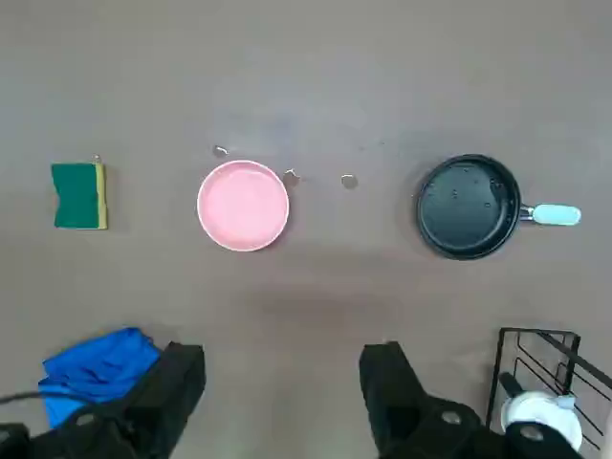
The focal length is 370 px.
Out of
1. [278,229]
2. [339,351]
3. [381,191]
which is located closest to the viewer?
[278,229]

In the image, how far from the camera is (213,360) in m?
0.638

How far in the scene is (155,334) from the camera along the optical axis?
2.068 ft

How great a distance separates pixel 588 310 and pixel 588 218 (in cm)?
15.8

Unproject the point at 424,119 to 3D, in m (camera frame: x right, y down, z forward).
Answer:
(0.180, -0.179, 0.575)

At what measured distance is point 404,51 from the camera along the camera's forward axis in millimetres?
560

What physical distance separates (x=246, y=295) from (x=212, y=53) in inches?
15.17

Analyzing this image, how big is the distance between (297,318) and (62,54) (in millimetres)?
555

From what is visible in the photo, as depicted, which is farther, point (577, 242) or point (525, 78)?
point (577, 242)

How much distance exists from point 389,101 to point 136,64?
0.395 metres

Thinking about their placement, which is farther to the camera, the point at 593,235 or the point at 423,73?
the point at 593,235

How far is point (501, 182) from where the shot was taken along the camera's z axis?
1.907 feet

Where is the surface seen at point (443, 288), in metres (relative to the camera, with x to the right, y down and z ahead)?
(0.224, 0.092, 0.617)

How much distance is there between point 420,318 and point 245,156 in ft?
1.296

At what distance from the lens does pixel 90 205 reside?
57.4 centimetres

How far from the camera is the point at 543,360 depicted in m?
0.633

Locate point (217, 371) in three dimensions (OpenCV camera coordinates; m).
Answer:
(-0.159, 0.240, 0.641)

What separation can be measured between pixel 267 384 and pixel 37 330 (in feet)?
1.331

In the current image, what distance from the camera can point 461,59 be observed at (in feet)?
1.842

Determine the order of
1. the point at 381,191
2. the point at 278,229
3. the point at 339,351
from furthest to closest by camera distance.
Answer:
1. the point at 339,351
2. the point at 381,191
3. the point at 278,229

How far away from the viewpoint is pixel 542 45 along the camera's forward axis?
0.558 m

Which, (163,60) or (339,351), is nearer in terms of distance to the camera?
(163,60)

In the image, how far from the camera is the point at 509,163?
0.586 metres
